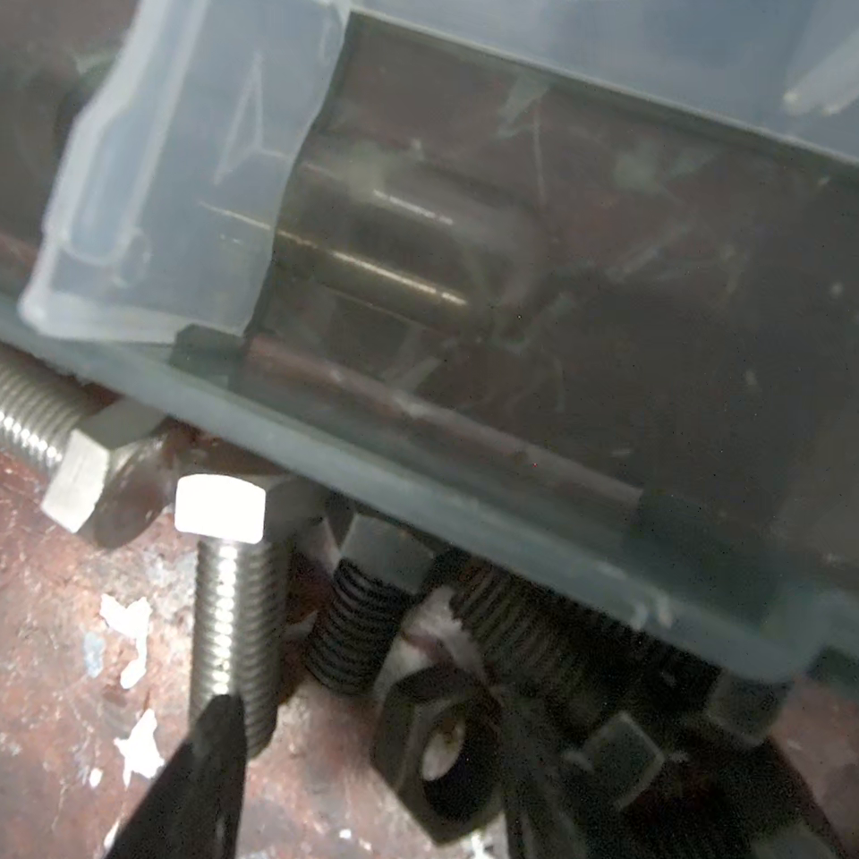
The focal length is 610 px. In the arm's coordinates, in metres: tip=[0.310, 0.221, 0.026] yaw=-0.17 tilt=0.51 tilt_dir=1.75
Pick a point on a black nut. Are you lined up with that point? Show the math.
Black nut: at (433, 765)
Where the gripper would land: (365, 702)
Offset right in the picture ≈ 0.011 m
Offset up in the picture ≈ -0.014 m
Picture right, in the arm's axes = (cos(yaw), sin(yaw)) = (cos(-0.17), sin(-0.17)) = (0.986, -0.169)
Picture up, in the arm's axes = (-sin(yaw), cos(yaw)) = (0.169, 0.986)
Move = offset right × picture right + offset up × picture up = 0.011 × (0.986, -0.169) + (-0.014) × (0.169, 0.986) = (0.008, -0.016) m
Goal = tip + move = (0.310, 0.221) + (0.008, -0.016) = (0.318, 0.205) m
Length of the move = √(0.008² + (-0.016)²) = 0.018 m
Lined up (within 0.02 m)? 0.018 < 0.02, so yes
